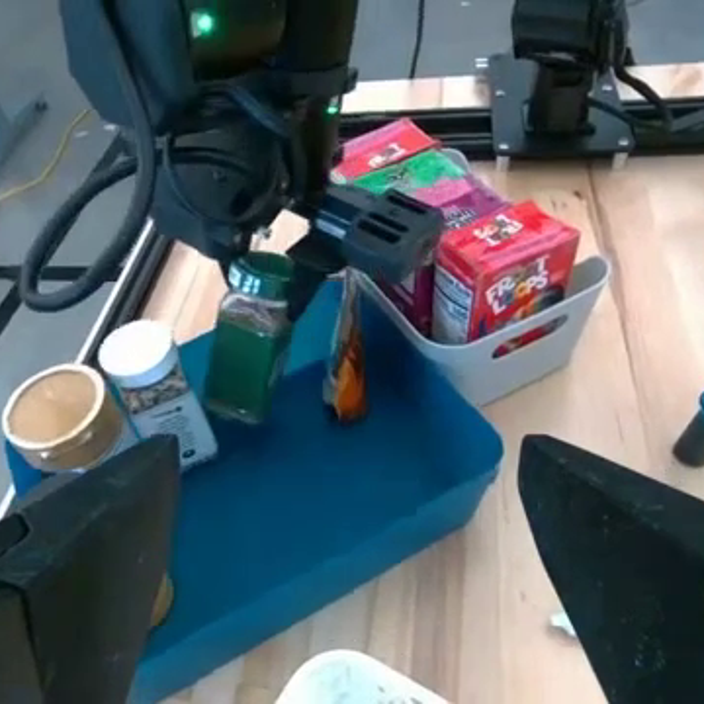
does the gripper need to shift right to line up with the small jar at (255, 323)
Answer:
Nope.
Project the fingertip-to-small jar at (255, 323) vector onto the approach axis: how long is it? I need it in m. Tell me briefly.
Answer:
0.269 meters more.
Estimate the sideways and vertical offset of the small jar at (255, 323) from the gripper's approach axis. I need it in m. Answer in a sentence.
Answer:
It's 0.036 meters left and 0.055 meters down.
